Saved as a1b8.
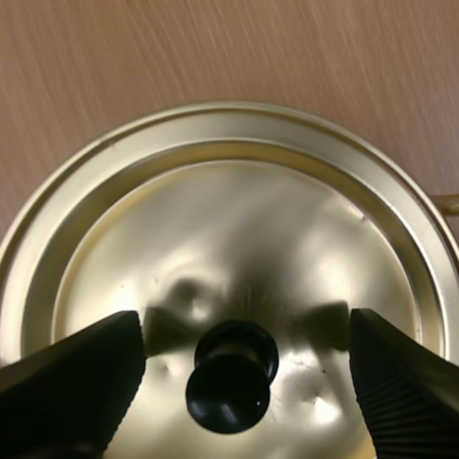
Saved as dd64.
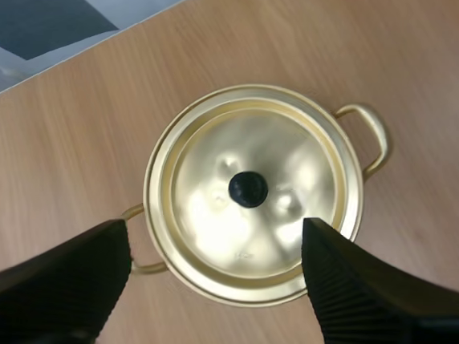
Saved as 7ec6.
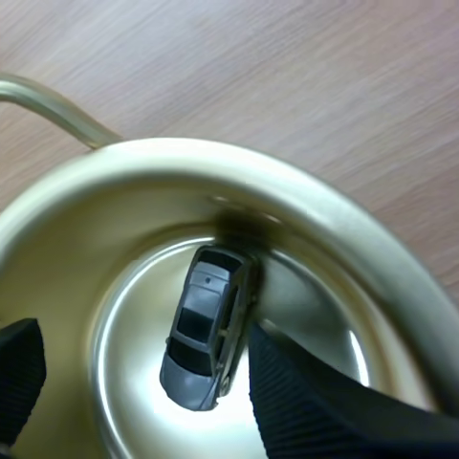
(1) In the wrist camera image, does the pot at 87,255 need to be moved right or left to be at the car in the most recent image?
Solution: right
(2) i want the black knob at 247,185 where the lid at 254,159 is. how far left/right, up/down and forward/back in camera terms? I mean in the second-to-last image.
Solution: right: 0.006 m, up: 0.017 m and forward: 0.035 m
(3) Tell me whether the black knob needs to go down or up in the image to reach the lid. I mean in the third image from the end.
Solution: up
